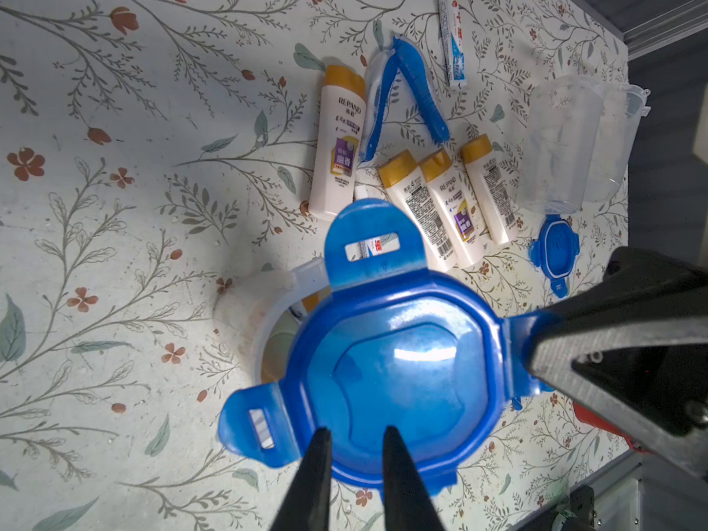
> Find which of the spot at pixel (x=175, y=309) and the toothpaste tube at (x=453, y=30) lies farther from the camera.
The toothpaste tube at (x=453, y=30).
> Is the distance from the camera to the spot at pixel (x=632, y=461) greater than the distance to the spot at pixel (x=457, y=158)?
Yes.
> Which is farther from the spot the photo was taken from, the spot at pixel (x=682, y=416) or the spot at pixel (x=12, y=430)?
The spot at pixel (x=12, y=430).
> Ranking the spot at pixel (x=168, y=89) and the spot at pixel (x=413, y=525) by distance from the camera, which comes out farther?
The spot at pixel (x=168, y=89).
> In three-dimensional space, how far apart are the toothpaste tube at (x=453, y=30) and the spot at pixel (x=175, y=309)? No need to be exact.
15 in.
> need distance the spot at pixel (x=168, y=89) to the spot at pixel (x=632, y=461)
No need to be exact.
35 in.
